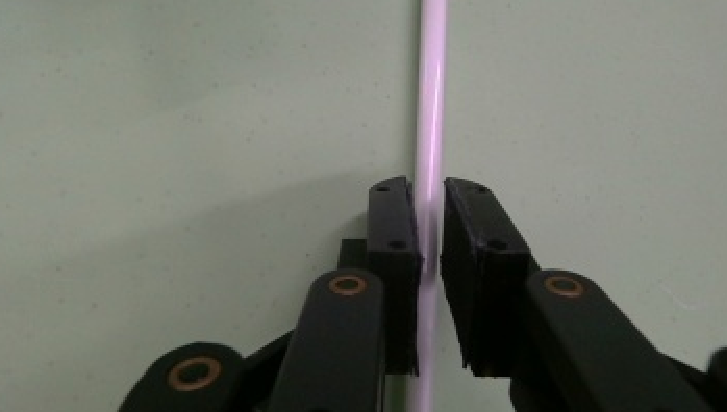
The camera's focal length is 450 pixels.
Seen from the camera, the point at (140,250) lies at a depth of 0.09 m.
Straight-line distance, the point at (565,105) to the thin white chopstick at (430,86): 0.05 m.
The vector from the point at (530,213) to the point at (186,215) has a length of 0.09 m.
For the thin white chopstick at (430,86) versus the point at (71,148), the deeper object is the thin white chopstick at (430,86).
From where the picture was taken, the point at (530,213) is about 0.13 m away.
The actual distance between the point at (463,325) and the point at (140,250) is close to 0.06 m.
